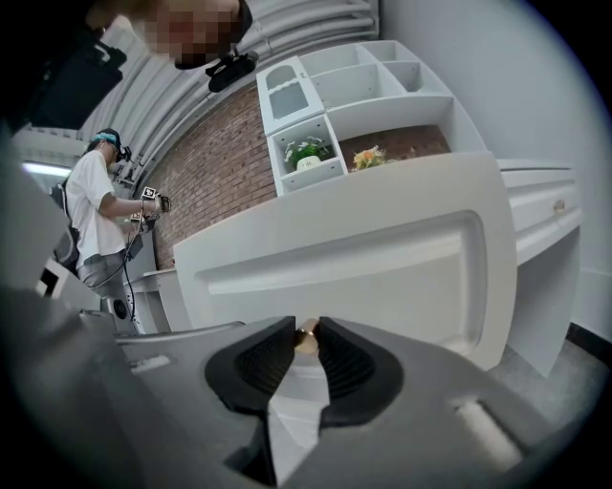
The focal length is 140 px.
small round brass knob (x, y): 304,337
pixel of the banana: Not in the image
